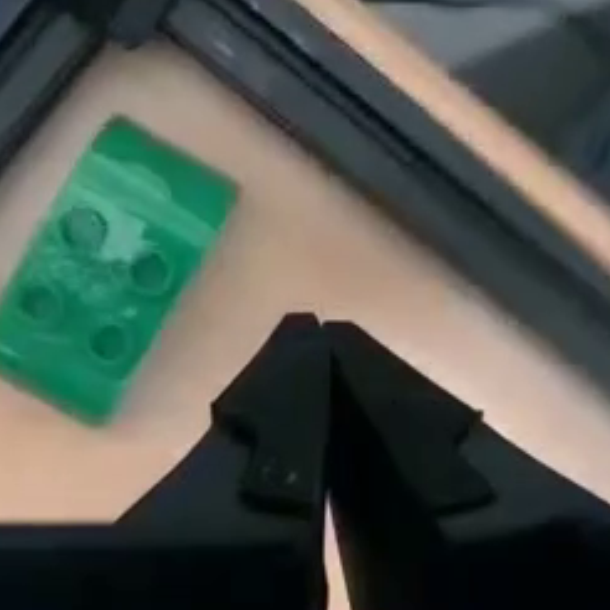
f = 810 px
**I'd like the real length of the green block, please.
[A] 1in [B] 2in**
B

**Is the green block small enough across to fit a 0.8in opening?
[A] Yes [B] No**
B

